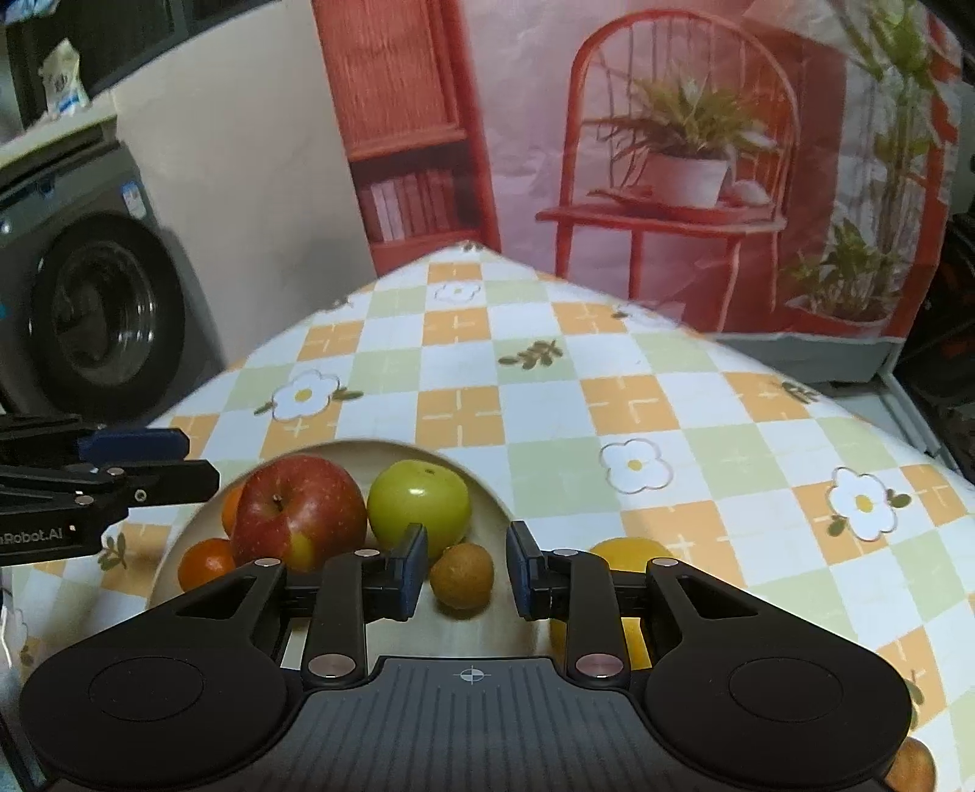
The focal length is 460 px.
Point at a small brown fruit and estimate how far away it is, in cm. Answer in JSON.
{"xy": [462, 579], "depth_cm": 18.2}
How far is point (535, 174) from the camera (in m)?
0.606
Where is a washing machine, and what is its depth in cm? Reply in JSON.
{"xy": [103, 331], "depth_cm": 87.3}
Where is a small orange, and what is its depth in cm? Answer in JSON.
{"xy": [208, 559], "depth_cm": 19.1}
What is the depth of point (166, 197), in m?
0.864
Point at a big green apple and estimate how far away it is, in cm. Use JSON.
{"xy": [414, 490], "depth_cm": 19.7}
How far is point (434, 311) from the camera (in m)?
0.396
